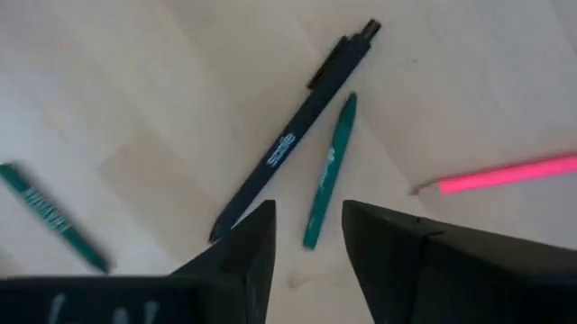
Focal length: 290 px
Is the green crayon positioned to the left or right of the gripper in this frame?
Right.
What's the spacing between the jaw tips and the black pen? Roughly is fine. Spell it out.
Six centimetres.
Ignoring left-right and up-down, how far ahead of the fingers along the approach axis is the green crayon? Roughly is fine. Spell it out.
Five centimetres.
The pink pencil: how far in front of the fingers, along the direction the hand points? Roughly is fine. Spell it out.
Five centimetres.
With respect to the gripper, is the pink pencil located on the left or on the right?
Right.
